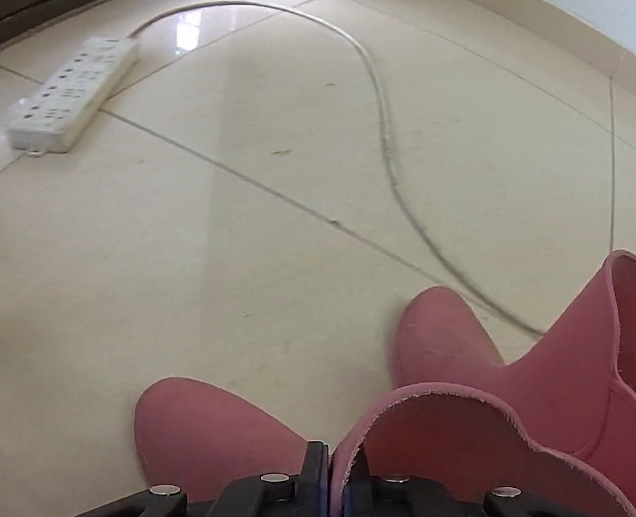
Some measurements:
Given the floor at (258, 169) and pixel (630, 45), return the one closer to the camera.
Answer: the floor at (258, 169)
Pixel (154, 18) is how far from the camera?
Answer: 71.5 centimeters
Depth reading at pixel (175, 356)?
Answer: 35.3 centimeters
